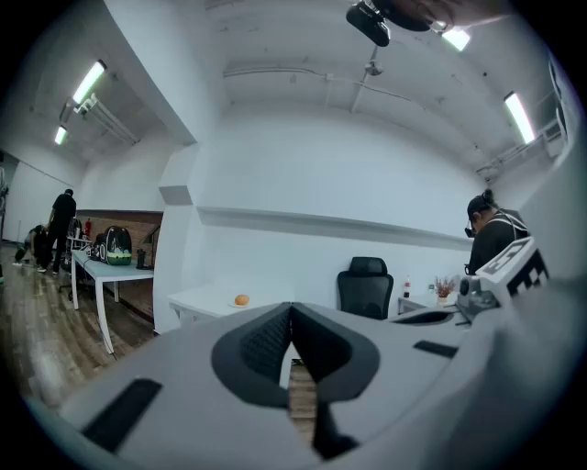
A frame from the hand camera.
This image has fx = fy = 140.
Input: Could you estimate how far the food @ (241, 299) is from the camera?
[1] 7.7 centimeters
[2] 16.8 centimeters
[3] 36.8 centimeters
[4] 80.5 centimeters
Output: 4
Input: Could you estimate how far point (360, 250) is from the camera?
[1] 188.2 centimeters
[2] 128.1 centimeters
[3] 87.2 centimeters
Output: 2
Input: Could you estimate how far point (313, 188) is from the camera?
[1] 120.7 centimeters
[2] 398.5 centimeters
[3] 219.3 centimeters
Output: 1
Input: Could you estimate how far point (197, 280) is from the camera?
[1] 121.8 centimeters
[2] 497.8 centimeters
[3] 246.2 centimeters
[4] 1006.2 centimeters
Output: 1
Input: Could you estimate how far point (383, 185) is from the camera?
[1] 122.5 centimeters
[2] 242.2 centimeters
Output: 1
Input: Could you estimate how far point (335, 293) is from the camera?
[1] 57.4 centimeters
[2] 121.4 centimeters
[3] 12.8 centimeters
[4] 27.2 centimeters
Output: 2
